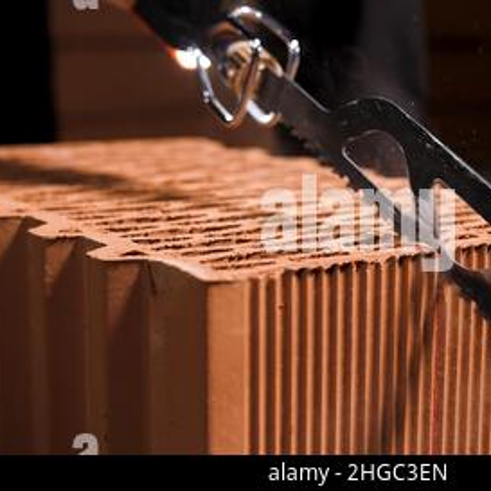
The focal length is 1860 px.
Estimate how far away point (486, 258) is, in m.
0.90
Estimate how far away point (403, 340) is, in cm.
88.0
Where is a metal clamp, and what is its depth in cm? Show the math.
Pixel: (245, 65)
Endpoints: (227, 126), (259, 11)
Size in the image = √((259 − 227)² + (126 − 11)²) = 119 px
Real size ≈ 6.5 cm
Depth = focal length × real size / size in the image = 1860 × 6.5 / 119 = 101.6 cm
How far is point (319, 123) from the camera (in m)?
0.94
